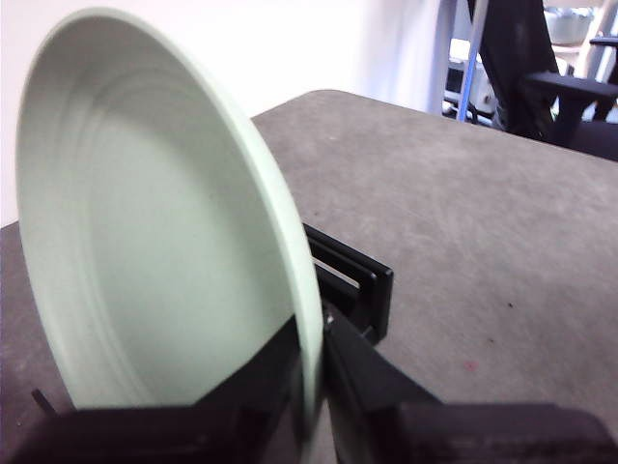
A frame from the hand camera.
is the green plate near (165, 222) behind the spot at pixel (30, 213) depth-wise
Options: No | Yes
No
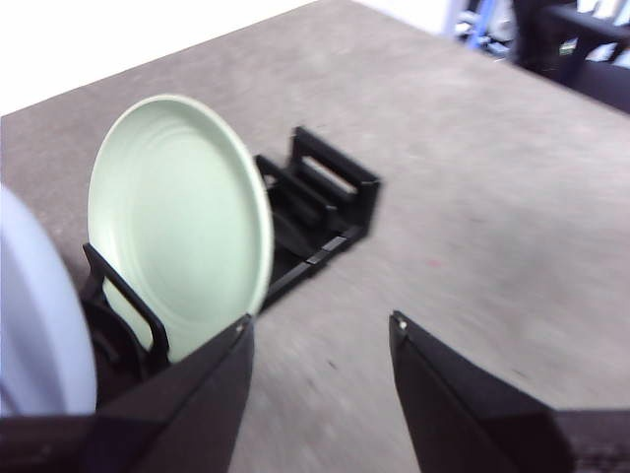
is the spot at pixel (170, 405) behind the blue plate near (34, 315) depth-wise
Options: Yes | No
No
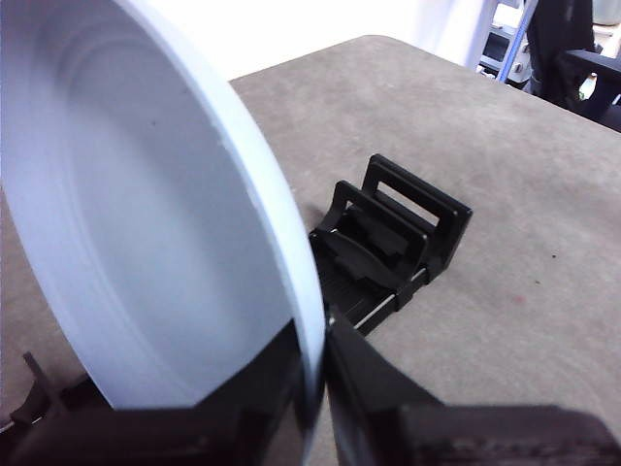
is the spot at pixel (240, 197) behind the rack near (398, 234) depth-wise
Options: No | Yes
No
